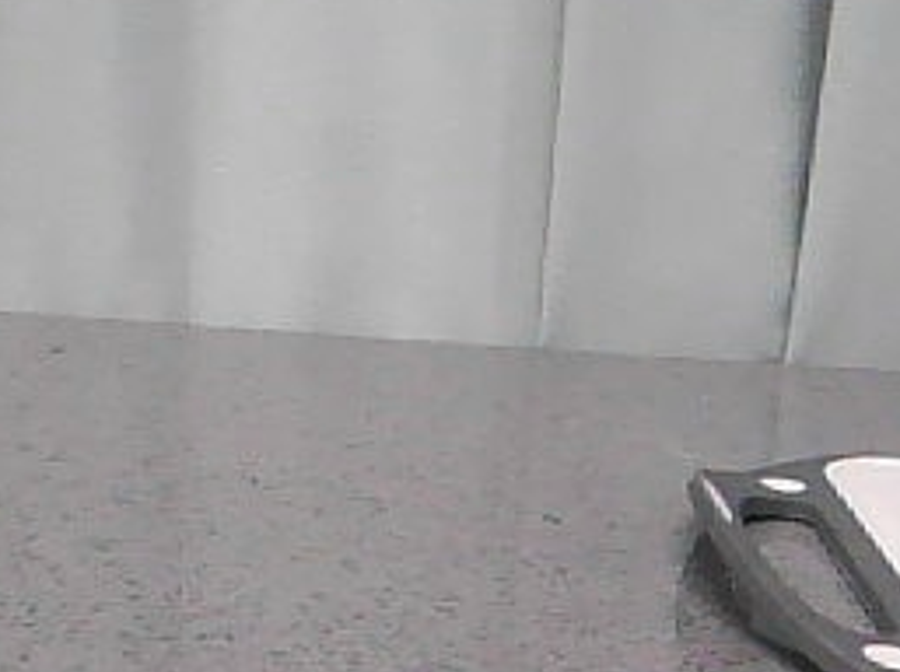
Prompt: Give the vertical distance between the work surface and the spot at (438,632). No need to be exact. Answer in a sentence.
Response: The spot at (438,632) is 0 cm above the work surface.

